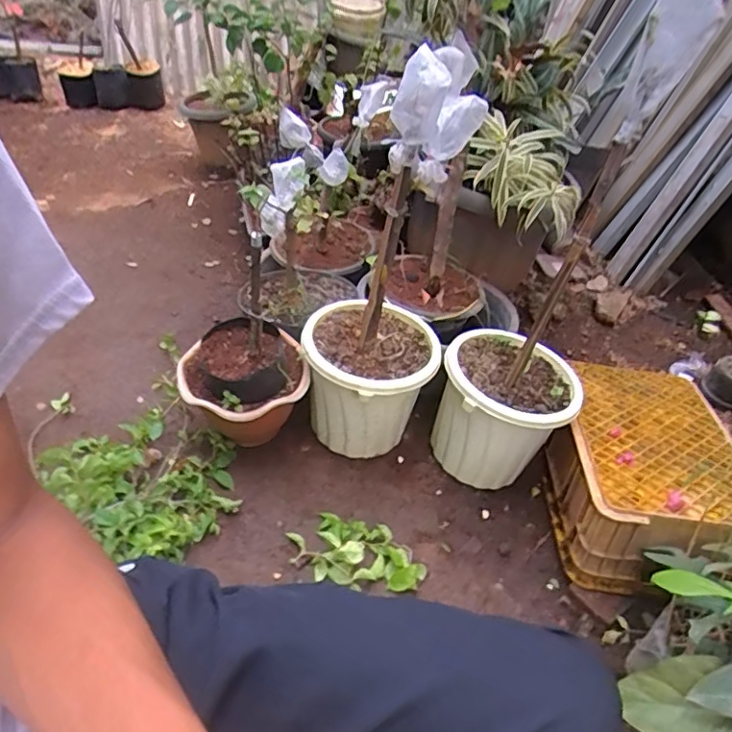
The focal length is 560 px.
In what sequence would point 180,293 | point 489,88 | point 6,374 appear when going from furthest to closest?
point 180,293 > point 489,88 > point 6,374

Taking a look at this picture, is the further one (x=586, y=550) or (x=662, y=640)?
(x=586, y=550)

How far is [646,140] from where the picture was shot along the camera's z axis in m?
2.16

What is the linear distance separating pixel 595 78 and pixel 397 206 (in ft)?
4.01

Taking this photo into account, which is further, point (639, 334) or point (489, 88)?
point (639, 334)

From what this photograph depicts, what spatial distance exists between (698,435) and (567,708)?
2.972 ft

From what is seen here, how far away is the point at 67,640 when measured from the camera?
246mm

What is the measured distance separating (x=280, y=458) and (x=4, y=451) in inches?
35.81

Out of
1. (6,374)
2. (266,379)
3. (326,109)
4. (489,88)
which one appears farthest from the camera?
(326,109)

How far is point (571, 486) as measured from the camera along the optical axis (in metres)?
1.05

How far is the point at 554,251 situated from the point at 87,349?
1.44m

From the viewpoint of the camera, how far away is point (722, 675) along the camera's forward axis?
583 millimetres

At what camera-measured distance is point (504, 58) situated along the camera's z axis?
1.42m

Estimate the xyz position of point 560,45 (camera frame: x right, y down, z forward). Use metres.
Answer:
(0.511, -0.842, 1.476)

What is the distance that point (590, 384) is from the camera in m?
1.23

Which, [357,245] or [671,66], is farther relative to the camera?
[357,245]

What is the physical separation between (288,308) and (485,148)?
55.9 centimetres

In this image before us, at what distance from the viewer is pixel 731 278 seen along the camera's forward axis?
217.6 cm

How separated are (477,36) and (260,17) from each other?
83.9cm

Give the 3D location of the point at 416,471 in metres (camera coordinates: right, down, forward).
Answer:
(0.105, 0.219, 1.169)

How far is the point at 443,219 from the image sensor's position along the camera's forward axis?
1219 millimetres

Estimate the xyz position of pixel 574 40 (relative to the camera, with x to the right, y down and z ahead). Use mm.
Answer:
(545, -849, 1465)

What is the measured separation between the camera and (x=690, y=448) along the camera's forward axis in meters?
1.05
